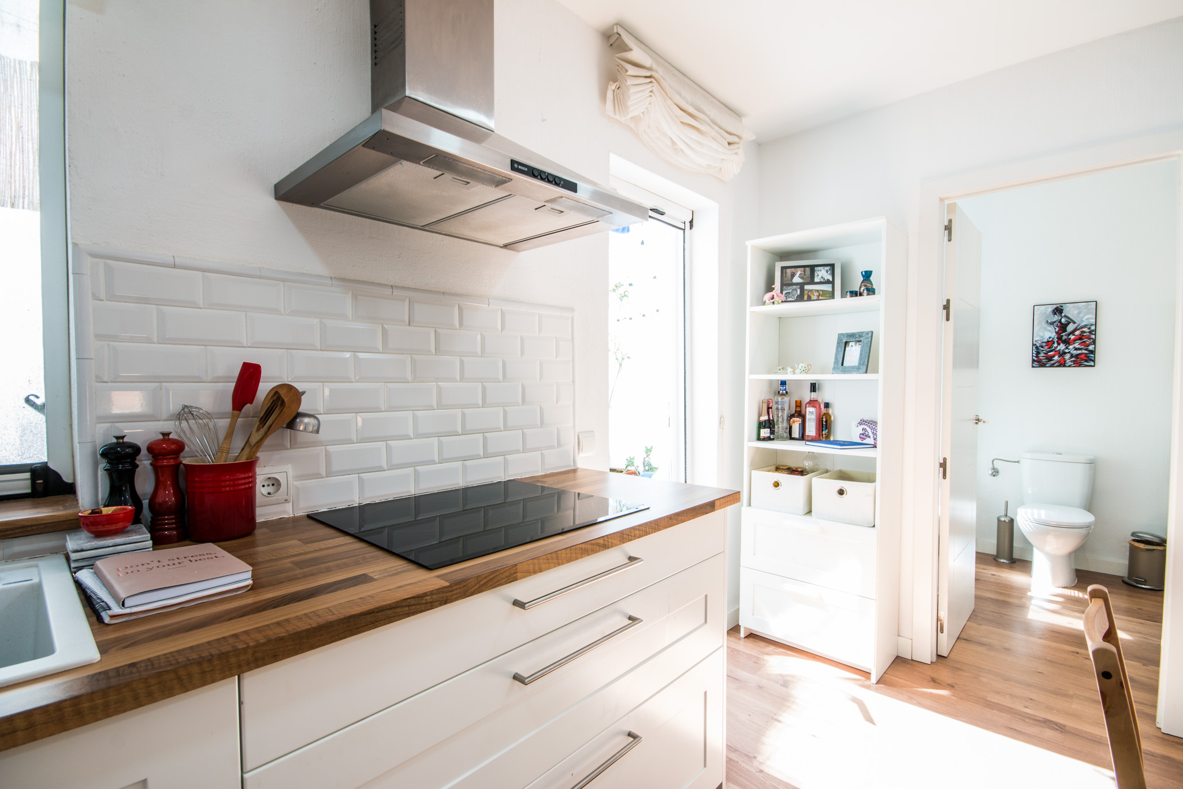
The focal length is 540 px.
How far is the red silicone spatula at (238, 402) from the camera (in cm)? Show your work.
Endpoints: (254, 362), (221, 462)
Real size ≈ 21.7 cm
Size in the image = √((254 - 221)² + (462 - 362)²) = 105 px
Depth = focal length × real size / size in the image = 540 × 21.7 / 105 = 111.6 cm
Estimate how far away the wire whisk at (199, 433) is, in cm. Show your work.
Endpoints: (179, 409), (217, 451)
Real size ≈ 11.7 cm
Size in the image = √((217 - 179)² + (451 - 409)²) = 57 px
Depth = focal length × real size / size in the image = 540 × 11.7 / 57 = 110.8 cm
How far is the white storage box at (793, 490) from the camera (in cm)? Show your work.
Endpoints: (752, 470), (822, 474)
Real size ≈ 33.7 cm
Size in the image = √((822 - 752)² + (474 - 470)²) = 70 px
Depth = focal length × real size / size in the image = 540 × 33.7 / 70 = 260.0 cm
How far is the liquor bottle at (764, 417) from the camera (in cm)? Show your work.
Endpoints: (765, 398), (765, 440)
Real size ≈ 21.4 cm
Size in the image = 440 - 398 = 42 px
Depth = focal length × real size / size in the image = 540 × 21.4 / 42 = 275.1 cm
